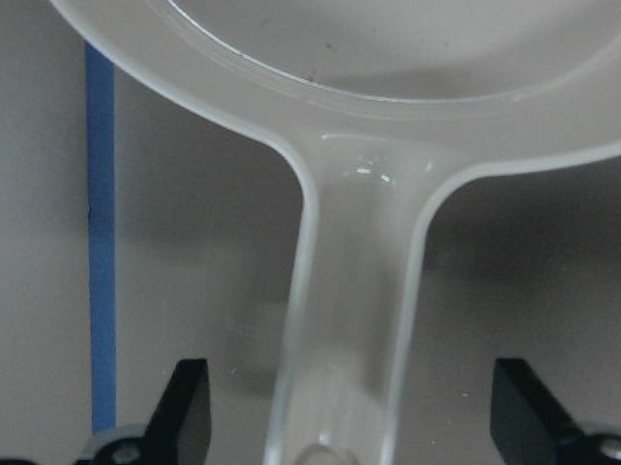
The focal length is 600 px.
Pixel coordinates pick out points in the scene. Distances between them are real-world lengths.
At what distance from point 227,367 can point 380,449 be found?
0.238 ft

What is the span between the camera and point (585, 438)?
10.8 cm

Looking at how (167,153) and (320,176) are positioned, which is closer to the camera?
(320,176)

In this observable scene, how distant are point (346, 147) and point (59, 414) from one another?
163 mm

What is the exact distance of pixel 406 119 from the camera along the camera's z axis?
0.628 ft

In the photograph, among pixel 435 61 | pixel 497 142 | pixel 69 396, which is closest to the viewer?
pixel 497 142

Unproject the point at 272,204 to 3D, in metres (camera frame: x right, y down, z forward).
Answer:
(-0.014, -0.010, 0.212)

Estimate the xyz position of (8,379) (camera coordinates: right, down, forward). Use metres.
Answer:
(-0.120, 0.058, 0.236)

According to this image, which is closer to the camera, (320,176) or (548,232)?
(320,176)

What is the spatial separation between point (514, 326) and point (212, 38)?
147mm

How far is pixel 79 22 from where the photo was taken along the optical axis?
154 millimetres

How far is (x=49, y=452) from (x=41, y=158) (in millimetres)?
121

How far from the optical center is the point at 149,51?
16.8cm

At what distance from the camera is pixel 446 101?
19.7 cm

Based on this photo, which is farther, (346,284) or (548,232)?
(548,232)

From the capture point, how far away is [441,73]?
0.641 ft

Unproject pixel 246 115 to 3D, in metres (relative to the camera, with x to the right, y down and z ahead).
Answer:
(-0.018, -0.033, 0.166)

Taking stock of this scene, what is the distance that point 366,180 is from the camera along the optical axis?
172mm

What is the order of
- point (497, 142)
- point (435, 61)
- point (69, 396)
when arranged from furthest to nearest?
point (69, 396)
point (435, 61)
point (497, 142)

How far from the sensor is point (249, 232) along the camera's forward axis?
215mm

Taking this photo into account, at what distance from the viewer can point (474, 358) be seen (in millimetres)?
224

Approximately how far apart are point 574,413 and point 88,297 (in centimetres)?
19.0

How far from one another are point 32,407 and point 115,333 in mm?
49
